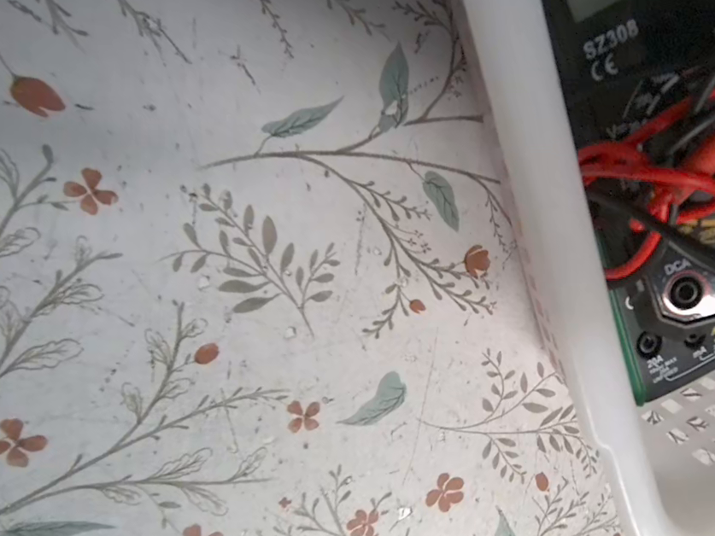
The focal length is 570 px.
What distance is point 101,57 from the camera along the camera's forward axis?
0.207m

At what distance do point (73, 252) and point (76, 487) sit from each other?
0.070 metres

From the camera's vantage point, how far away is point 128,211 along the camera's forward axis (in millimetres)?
210

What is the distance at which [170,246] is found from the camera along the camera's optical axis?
0.212 metres

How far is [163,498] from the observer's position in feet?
0.707

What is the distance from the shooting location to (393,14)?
0.223 m

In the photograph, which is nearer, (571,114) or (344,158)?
(571,114)

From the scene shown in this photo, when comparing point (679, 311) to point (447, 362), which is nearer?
point (679, 311)

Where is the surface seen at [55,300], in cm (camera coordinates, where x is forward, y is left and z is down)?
(20.7, 8.6, 1.2)

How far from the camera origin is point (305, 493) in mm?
225

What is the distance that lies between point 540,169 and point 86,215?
143mm

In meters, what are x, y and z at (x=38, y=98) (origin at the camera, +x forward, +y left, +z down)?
(0.204, 0.085, -0.042)

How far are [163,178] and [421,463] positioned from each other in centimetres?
13.2

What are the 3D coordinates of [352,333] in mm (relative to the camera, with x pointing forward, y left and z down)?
(226, 0, 24)

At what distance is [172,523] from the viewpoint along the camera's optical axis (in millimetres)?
216

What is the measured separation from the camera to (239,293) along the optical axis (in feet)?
0.713

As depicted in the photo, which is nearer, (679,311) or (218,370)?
(679,311)

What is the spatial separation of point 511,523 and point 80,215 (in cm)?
19.4

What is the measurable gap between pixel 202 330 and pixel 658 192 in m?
0.154

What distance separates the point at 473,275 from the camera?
0.234 metres

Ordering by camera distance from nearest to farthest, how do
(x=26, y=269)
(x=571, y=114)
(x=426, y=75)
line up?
(x=571, y=114)
(x=26, y=269)
(x=426, y=75)

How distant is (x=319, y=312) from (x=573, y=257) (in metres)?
0.114

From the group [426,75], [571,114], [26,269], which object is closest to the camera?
[571,114]
